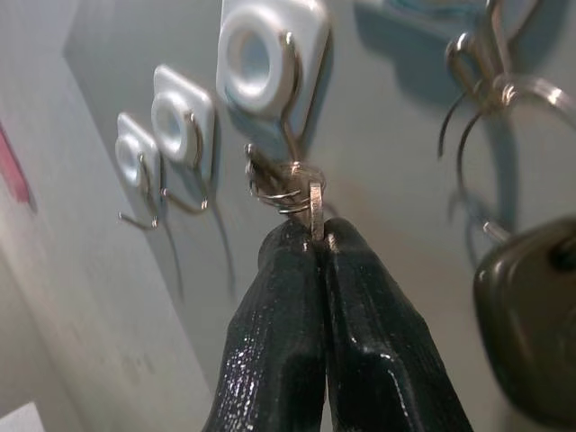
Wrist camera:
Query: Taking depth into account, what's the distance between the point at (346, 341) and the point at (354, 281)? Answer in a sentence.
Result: They're about 0.013 metres apart.
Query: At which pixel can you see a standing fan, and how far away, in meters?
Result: I can't find the standing fan in this picture.
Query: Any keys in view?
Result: yes
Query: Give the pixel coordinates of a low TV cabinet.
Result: I can't answer that: there isn't a low TV cabinet in the photo.
